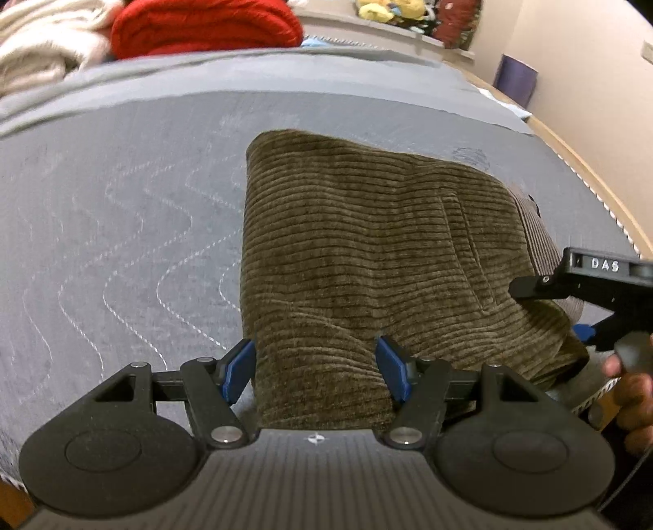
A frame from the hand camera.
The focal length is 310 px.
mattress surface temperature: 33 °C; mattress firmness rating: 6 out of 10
Please tell me the depth of the surface at (96, 257) as seen from the camera. Measure in cm. Just the number. 22.5
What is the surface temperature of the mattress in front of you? 33 °C
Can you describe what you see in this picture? A folded brown corduroy garment lies on a grey quilted mattress, with black gripper jaws in the foreground, a hand at the right edge and folded red and cream fabric in the background.
The surface at (284, 215) — depth, in cm? Just the number. 18.2
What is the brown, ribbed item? A folded corduroy garment
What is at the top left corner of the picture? It is a folded, cream-coloured piece of soft fabric, like a blanket.
